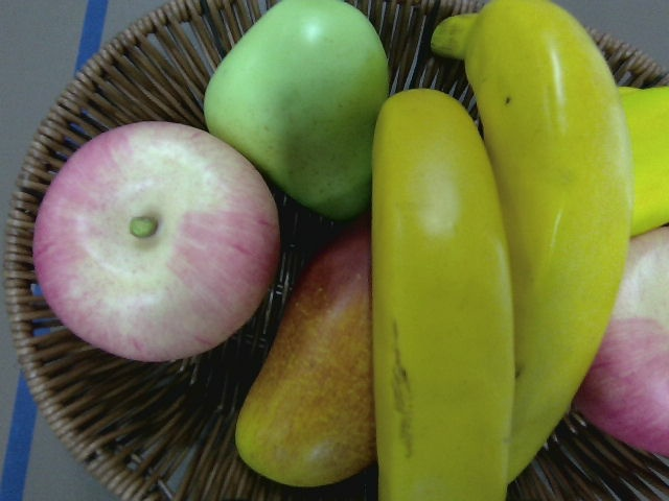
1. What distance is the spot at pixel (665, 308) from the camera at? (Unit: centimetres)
15.8 centimetres from the camera.
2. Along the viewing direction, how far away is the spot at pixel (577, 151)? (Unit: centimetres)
Close to 13.5 centimetres.
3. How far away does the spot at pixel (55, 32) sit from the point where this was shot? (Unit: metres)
Its depth is about 0.240 metres.
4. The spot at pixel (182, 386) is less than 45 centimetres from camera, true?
Yes
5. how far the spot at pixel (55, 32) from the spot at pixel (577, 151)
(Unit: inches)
Estimated: 9.7 inches.
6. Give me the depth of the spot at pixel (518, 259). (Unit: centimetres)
It's 14.1 centimetres away.
